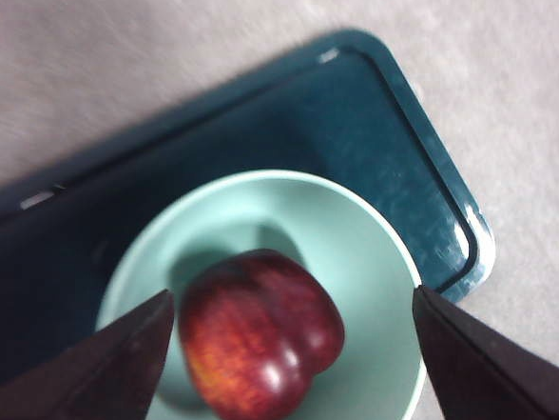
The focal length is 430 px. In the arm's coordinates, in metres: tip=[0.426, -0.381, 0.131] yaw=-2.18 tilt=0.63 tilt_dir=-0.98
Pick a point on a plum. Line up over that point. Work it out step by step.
Plum: pixel (260, 333)
Going straight down, the gripper lands at: (268, 298)
Gap right in the image ~ -0.004 m
Gap up in the image ~ -0.012 m
Image right, in the arm's axes = (cos(yaw), sin(yaw)) = (cos(-2.18), sin(-2.18)) = (-0.572, -0.820)
Image up, in the arm's axes = (-sin(yaw), cos(yaw)) = (0.820, -0.572)
Move = gap right * image right + gap up * image up = -0.004 * (-0.572, -0.820) + (-0.012) * (0.820, -0.572) = (-0.008, 0.010) m
New position = tip + move = (0.426, -0.381) + (-0.008, 0.010) = (0.418, -0.371) m
Distance to move = sqrt((-0.008)**2 + 0.010**2) = 0.013 m
Lined up already (within 0.02 m)? 0.013 < 0.02, so yes
